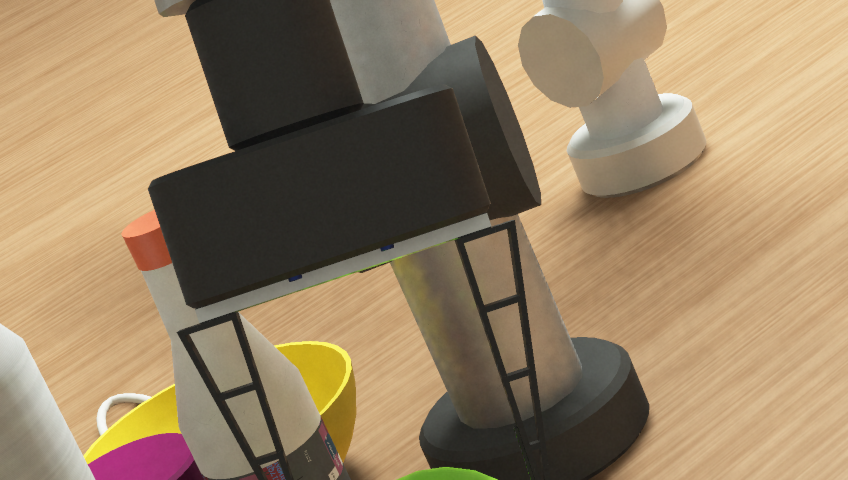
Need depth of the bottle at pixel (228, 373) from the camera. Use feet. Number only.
3.3
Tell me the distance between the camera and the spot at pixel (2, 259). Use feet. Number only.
6.4
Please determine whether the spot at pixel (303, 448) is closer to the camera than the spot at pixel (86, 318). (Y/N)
Y
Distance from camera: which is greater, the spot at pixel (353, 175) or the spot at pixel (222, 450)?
spot at pixel (222, 450)
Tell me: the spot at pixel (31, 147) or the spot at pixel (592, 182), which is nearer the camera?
spot at pixel (592, 182)
